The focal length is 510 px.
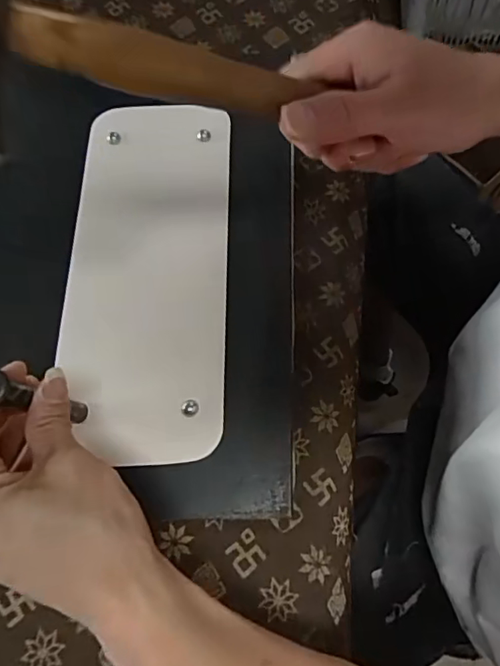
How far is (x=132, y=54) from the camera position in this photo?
0.208 metres

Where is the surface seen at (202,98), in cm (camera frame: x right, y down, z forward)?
(-2.0, -10.9, 23.1)

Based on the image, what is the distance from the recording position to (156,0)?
19.63 inches

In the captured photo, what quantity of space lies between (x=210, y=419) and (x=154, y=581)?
0.116m

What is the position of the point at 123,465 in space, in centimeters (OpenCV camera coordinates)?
(-8.1, 8.6, 36.5)

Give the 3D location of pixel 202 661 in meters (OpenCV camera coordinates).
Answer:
(-0.019, 0.150, 0.255)

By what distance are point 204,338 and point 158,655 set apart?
0.631 ft

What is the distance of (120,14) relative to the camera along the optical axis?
505 mm

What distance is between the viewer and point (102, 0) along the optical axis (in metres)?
0.514

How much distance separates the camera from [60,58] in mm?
201

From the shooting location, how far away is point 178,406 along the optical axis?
0.373 meters

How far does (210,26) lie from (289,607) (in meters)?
0.501

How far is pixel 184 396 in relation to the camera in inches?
14.74

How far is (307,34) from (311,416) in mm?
365

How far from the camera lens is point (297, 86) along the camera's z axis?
0.808 feet

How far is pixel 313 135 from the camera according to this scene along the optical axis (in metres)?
0.245

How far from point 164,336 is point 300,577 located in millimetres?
186

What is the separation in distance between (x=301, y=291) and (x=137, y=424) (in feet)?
0.501
